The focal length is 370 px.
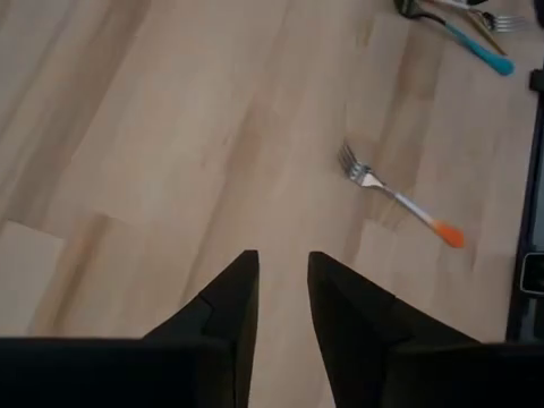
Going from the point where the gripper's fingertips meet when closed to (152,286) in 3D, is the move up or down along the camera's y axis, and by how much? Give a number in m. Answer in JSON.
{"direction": "down", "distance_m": 0.042}

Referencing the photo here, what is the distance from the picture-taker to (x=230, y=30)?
0.331 metres

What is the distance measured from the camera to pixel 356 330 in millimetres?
72

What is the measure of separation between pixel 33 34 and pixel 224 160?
0.570 ft

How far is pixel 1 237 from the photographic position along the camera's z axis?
0.242 m

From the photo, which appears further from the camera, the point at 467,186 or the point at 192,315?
the point at 467,186

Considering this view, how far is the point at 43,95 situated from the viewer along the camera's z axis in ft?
0.872

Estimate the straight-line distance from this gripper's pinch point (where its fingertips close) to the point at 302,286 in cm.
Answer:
21.7

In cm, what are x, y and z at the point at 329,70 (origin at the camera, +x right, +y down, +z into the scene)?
(5.6, -13.1, 36.4)

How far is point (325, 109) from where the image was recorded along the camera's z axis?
14.01 inches

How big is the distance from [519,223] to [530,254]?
0.133 ft

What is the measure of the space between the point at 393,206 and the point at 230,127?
0.178 meters

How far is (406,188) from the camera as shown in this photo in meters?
0.378

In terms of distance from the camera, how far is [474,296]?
0.390 m

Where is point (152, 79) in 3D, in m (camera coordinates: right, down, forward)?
(-0.099, -0.102, 0.298)

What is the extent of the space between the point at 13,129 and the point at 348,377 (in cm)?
28.5

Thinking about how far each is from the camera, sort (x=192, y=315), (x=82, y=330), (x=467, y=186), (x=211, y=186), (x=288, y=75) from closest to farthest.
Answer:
(x=192, y=315)
(x=82, y=330)
(x=211, y=186)
(x=288, y=75)
(x=467, y=186)

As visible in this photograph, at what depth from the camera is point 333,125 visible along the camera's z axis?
1.170 ft

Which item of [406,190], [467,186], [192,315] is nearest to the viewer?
[192,315]

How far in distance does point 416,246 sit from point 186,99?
261 mm

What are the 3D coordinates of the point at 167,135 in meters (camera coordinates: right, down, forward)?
(-0.086, -0.056, 0.296)

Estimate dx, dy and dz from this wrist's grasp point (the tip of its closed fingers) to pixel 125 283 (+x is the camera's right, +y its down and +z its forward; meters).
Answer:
(-0.115, 0.039, 0.158)

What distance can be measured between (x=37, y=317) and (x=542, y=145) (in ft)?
1.847

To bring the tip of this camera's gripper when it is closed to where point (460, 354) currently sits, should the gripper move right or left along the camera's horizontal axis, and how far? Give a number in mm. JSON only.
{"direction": "right", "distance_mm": 17}

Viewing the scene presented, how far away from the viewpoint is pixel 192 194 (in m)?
0.296

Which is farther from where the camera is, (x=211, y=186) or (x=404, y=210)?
(x=404, y=210)

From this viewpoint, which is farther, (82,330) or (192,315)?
(82,330)
